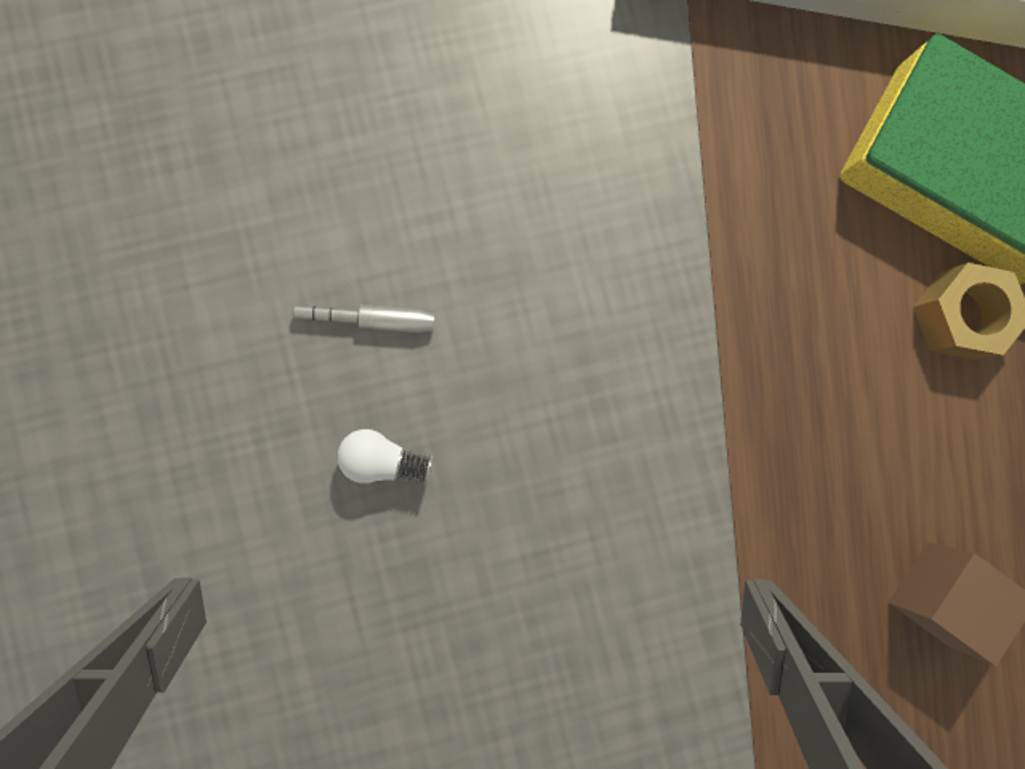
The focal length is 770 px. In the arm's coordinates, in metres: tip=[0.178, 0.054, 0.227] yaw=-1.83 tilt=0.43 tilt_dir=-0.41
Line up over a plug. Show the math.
Plug: at (370, 318)
Where the gripper would land: (469, 510)
Offset right in the picture: about -0.044 m
Offset up in the picture: about 0.087 m
Picture right, in the arm's axes = (cos(yaw), sin(yaw)) = (cos(-1.83), sin(-1.83)) = (-0.256, -0.967)
Picture up, in the arm's axes = (-sin(yaw), cos(yaw)) = (0.967, -0.256)
Move = offset right * picture right + offset up * picture up = -0.044 * (-0.256, -0.967) + 0.087 * (0.967, -0.256) = (0.095, 0.020) m
Target = tip + move = (0.178, 0.054) + (0.095, 0.020) = (0.273, 0.074) m
Distance to move = sqrt(0.095^2 + 0.020^2) = 0.097 m
Lined up already (within 0.02 m)? 0.097 >= 0.02, so no
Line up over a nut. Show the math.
Nut: at (992, 303)
Where the gripper would land: (469, 510)
Offset right in the picture: about 0.244 m
Offset up in the picture: about 0.096 m
Picture right, in the arm's axes = (cos(yaw), sin(yaw)) = (cos(-1.83), sin(-1.83)) = (-0.256, -0.967)
Picture up, in the arm's axes = (-sin(yaw), cos(yaw)) = (0.967, -0.256)
Move = offset right * picture right + offset up * picture up = 0.244 * (-0.256, -0.967) + 0.096 * (0.967, -0.256) = (0.030, -0.261) m
Target = tip + move = (0.178, 0.054) + (0.030, -0.261) = (0.208, -0.207) m
Distance to move = sqrt(0.030^2 + (-0.261)^2) = 0.263 m
Lined up already (within 0.02 m)? 0.263 >= 0.02, so no
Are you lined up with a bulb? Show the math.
Bulb: at (380, 458)
Where the gripper would land: (469, 510)
Offset right in the picture: about -0.037 m
Offset up in the picture: about 0.024 m
Picture right, in the arm's axes = (cos(yaw), sin(yaw)) = (cos(-1.83), sin(-1.83)) = (-0.256, -0.967)
Picture up, in the arm's axes = (-sin(yaw), cos(yaw)) = (0.967, -0.256)
Move = offset right * picture right + offset up * picture up = -0.037 * (-0.256, -0.967) + 0.024 * (0.967, -0.256) = (0.033, 0.030) m
Target = tip + move = (0.178, 0.054) + (0.033, 0.030) = (0.211, 0.084) m
Distance to move = sqrt(0.033^2 + 0.030^2) = 0.045 m
Lined up (within 0.02 m)? 0.045 >= 0.02, so no
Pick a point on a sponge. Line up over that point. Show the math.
Sponge: at (950, 152)
Where the gripper would land: (469, 510)
Offset right in the picture: about 0.212 m
Offset up in the picture: about 0.159 m
Picture right, in the arm's axes = (cos(yaw), sin(yaw)) = (cos(-1.83), sin(-1.83)) = (-0.256, -0.967)
Picture up, in the arm's axes = (-sin(yaw), cos(yaw)) = (0.967, -0.256)
Move = offset right * picture right + offset up * picture up = 0.212 * (-0.256, -0.967) + 0.159 * (0.967, -0.256) = (0.099, -0.246) m
Target = tip + move = (0.178, 0.054) + (0.099, -0.246) = (0.277, -0.192) m
Distance to move = sqrt(0.099^2 + (-0.246)^2) = 0.265 m
Lined up already (within 0.02 m)? 0.265 >= 0.02, so no
